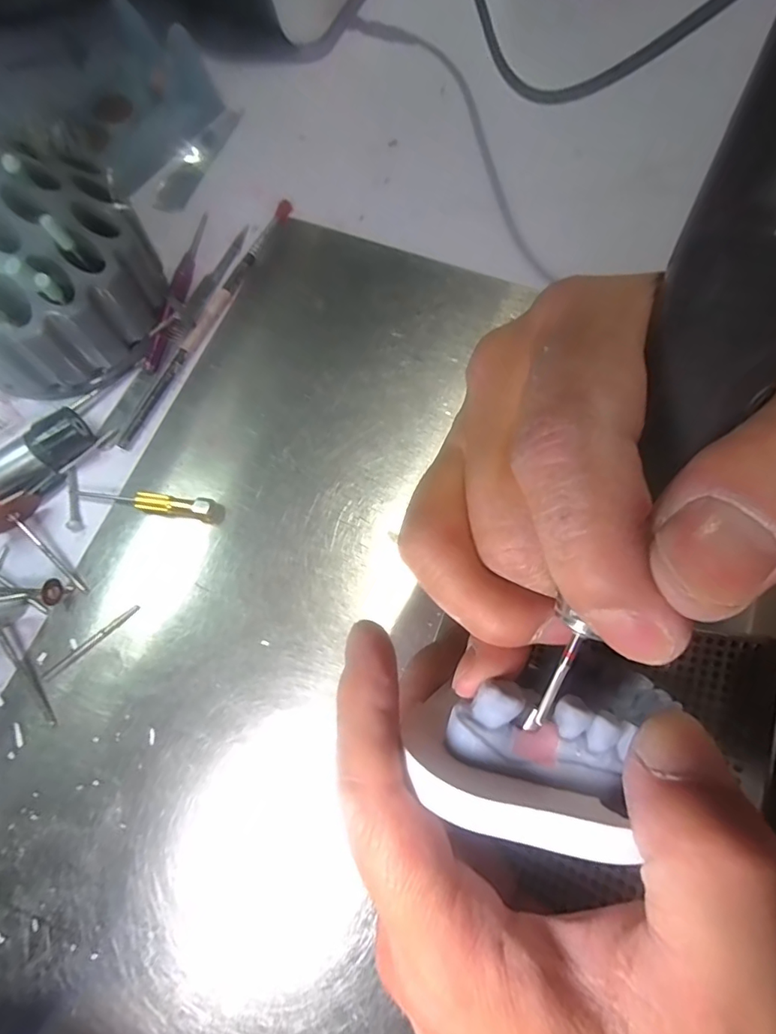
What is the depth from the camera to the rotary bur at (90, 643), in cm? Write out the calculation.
Opposite edges: (43, 679), (139, 607)
True span across the view ≈ 4.8 cm
Span in pixels = √((139 - 43)² + (679 - 607)²) = 120 px
Focal length ≈ 530 px
Distance = focal length × true span / span in pixels = 530 × 4.8 / 120 = 21.2 cm
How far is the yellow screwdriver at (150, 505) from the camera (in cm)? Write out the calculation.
Opposite edges: (78, 492), (225, 513)
True span across the view ≈ 6.4 cm
Span in pixels = √((225 - 78)² + (513 - 492)²) = 148 px
Distance = focal length × true span / span in pixels = 530 × 6.4 / 148 = 22.9 cm
